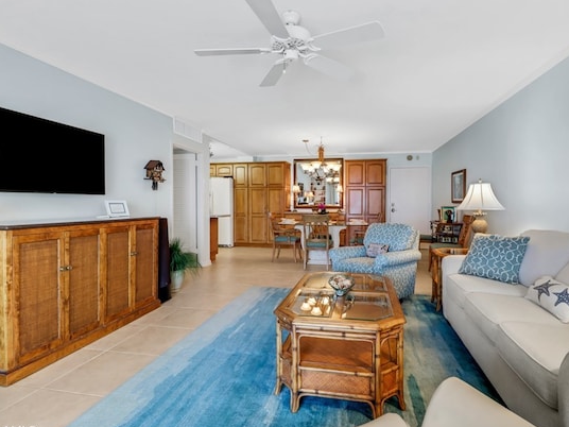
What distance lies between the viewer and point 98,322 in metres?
2.81

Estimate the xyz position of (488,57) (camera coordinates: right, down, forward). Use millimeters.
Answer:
(1772, -1344, 2560)

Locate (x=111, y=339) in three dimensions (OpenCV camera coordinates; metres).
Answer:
(-1.51, 1.11, 2.79)

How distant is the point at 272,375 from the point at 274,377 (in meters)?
0.03

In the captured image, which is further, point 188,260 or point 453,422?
point 188,260

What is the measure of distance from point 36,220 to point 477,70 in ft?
13.7

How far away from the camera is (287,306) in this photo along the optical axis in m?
1.97

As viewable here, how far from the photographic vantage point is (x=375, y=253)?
12.4 feet

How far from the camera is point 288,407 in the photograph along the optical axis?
1.75 metres

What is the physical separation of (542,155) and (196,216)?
5050 mm

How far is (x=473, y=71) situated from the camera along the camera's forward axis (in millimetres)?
2828

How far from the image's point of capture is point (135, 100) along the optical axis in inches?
150

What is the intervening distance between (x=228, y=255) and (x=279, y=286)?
9.72ft

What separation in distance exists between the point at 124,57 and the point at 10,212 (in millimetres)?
1556

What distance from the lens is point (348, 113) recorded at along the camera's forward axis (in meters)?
4.28

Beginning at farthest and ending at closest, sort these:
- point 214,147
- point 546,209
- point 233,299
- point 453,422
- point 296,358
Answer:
point 214,147
point 233,299
point 546,209
point 296,358
point 453,422

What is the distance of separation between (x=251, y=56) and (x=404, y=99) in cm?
201

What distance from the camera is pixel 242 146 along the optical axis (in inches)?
270

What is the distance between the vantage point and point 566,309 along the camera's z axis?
1.63 meters

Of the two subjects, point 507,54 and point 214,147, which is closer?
point 507,54

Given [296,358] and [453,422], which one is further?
[296,358]

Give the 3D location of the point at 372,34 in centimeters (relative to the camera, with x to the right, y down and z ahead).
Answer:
(53, -106, 181)

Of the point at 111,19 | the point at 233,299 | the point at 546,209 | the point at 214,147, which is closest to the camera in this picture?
the point at 111,19
